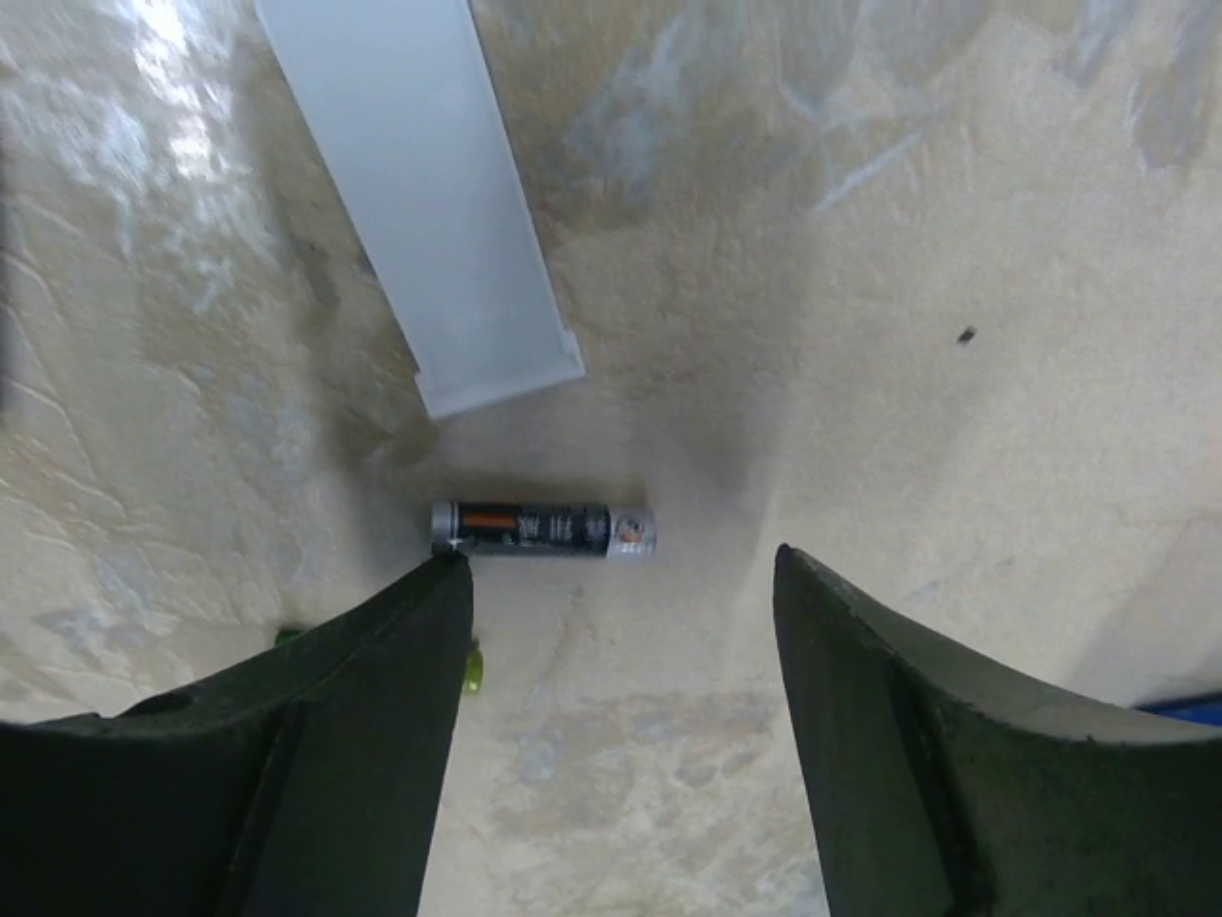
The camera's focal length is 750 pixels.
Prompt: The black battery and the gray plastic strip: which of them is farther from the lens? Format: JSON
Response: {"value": "black battery"}

